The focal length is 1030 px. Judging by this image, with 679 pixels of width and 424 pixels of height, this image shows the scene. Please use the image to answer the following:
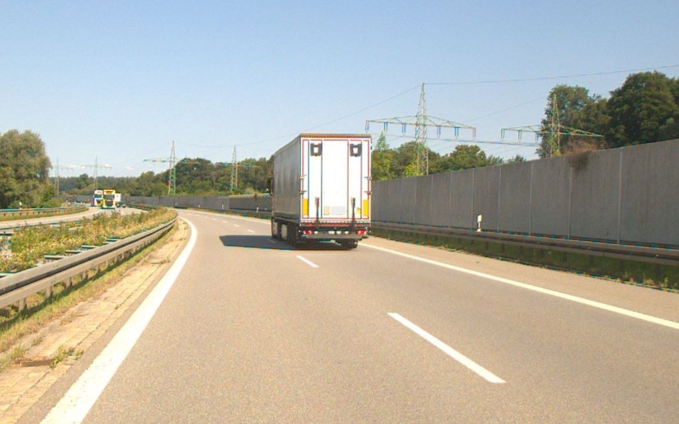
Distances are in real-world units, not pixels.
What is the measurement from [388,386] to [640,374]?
8.49 feet

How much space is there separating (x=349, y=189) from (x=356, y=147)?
4.71ft

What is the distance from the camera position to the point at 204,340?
12080 millimetres

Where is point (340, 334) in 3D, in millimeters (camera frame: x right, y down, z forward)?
(2, 1436, 12764)

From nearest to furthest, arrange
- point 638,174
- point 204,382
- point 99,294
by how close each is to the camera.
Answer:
point 204,382 → point 99,294 → point 638,174

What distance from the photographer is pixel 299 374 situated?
31.5 feet

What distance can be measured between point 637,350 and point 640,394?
3065 millimetres

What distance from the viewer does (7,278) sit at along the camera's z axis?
1099 centimetres

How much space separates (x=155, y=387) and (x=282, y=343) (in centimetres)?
309

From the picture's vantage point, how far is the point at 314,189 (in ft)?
117

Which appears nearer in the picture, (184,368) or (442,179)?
(184,368)

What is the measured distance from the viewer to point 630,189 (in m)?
29.1

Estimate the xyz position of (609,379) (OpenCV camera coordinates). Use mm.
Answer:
(2481, 1478, 9781)

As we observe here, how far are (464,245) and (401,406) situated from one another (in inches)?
1275

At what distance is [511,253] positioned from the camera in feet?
113

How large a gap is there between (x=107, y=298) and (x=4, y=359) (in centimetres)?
744

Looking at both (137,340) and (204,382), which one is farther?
(137,340)

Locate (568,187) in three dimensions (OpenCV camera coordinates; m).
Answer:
(7.34, -0.76, 33.90)

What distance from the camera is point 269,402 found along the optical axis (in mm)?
8231

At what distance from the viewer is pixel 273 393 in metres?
8.68

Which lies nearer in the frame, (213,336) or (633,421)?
(633,421)

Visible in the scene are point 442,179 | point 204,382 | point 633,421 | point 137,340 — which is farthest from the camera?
point 442,179

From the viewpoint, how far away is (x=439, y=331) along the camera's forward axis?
1339 cm
